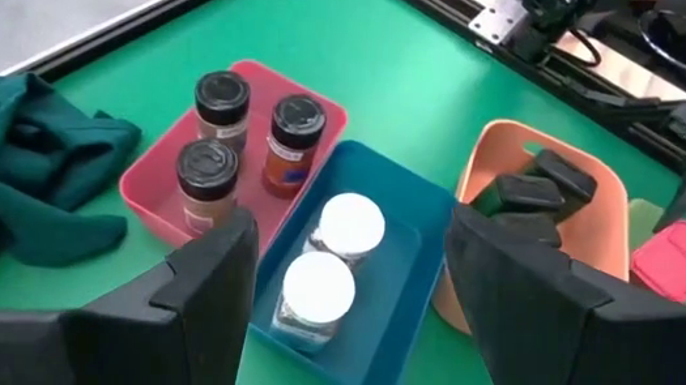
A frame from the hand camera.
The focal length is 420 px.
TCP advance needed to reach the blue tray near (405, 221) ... 0.279 m
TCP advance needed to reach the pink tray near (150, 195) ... 0.249 m
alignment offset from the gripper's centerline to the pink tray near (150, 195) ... left 0.155 m, down 0.109 m
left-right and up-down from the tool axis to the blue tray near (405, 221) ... right 0.084 m, down 0.152 m
